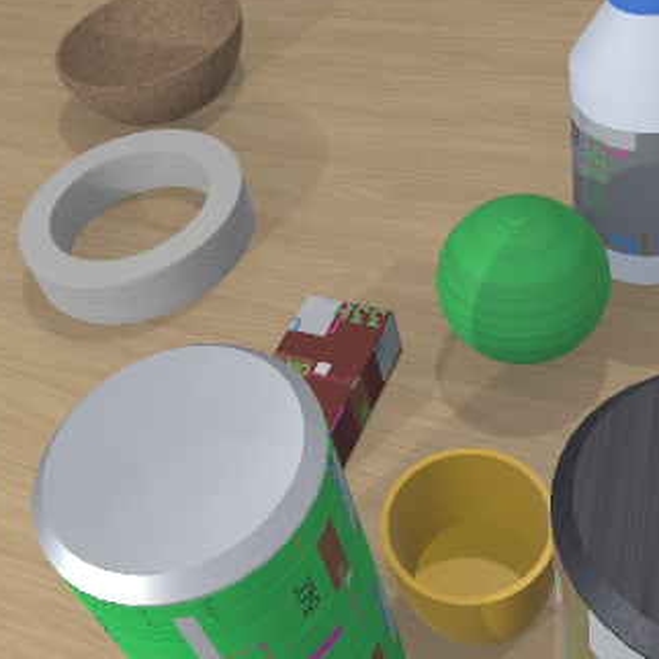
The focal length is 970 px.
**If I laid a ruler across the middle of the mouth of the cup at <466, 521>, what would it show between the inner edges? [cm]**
4.5 cm

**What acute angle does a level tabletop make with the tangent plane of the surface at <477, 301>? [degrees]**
63 degrees

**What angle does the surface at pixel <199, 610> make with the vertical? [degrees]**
0 degrees

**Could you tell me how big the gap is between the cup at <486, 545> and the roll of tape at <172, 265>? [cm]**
15.3 cm

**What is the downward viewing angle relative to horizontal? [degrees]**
47 degrees

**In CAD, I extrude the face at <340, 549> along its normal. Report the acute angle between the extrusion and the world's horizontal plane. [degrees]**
0 degrees

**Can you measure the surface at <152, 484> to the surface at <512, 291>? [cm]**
15.5 cm

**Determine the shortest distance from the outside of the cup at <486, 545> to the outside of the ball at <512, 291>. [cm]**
4.8 cm

